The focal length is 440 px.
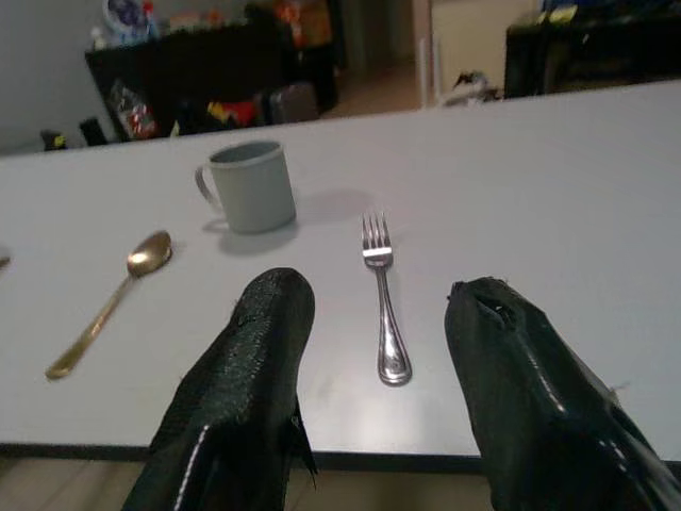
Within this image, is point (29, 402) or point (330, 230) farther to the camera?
point (330, 230)

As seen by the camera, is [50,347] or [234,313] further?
[50,347]

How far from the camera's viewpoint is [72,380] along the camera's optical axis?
30.2cm

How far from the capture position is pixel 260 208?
426 millimetres

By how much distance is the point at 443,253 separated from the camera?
0.361 metres

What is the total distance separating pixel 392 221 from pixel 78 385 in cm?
28.7

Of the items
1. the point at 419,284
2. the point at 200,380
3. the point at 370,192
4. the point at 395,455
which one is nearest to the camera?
the point at 200,380

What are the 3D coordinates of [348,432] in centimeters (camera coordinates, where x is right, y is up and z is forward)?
(0.3, -9.5, 23.3)

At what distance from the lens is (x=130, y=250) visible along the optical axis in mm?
455

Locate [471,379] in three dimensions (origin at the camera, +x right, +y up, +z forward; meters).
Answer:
(0.024, -0.024, 0.082)

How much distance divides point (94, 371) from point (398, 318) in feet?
0.716

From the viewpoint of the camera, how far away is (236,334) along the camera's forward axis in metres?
0.072

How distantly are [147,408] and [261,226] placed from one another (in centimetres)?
21.0

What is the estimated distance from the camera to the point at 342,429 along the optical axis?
235 millimetres

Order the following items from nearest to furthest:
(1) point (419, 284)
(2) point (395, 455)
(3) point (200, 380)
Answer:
(3) point (200, 380) < (2) point (395, 455) < (1) point (419, 284)

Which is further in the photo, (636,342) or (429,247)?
(429,247)

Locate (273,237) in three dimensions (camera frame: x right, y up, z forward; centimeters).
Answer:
(-6.8, 1.6, 43.0)

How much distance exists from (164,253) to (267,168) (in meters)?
0.129

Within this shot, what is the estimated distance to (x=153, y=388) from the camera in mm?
285

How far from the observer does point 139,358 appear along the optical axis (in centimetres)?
31.2

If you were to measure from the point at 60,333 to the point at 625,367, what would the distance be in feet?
1.315

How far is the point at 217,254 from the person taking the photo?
41.8 centimetres
